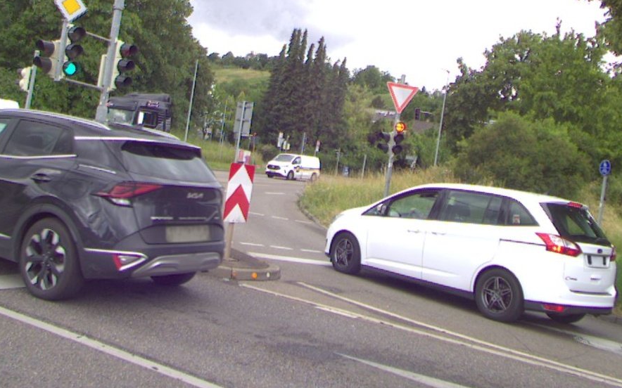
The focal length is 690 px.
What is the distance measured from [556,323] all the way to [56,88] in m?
50.7

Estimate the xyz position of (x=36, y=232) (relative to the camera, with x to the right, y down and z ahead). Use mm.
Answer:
(-2460, 329, 6139)

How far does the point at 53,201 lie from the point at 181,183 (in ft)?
3.86

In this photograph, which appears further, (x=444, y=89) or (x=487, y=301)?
(x=444, y=89)

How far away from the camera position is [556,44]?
36354 millimetres

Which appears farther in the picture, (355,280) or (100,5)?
(100,5)

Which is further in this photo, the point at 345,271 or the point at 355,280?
the point at 345,271

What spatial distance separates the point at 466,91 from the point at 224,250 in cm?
3962

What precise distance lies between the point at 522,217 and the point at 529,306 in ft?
3.75

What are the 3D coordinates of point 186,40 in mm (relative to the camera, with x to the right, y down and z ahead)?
(-11511, -13544, 62530)

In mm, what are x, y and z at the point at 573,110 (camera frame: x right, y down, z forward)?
(12360, -3856, 33273)

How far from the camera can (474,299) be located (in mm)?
9132

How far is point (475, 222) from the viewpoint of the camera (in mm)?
9304

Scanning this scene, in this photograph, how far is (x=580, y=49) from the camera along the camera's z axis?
34662 mm

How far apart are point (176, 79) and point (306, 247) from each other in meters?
49.6

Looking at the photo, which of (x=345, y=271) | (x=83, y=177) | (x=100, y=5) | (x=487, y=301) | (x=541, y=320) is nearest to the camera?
(x=83, y=177)

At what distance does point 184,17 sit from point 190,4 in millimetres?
3336

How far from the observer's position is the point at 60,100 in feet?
177

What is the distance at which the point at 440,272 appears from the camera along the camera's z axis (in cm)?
957

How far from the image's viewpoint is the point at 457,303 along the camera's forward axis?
9850 millimetres

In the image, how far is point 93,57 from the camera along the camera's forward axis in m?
54.0

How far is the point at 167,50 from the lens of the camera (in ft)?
200

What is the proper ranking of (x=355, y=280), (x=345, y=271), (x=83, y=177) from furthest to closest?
(x=345, y=271) → (x=355, y=280) → (x=83, y=177)
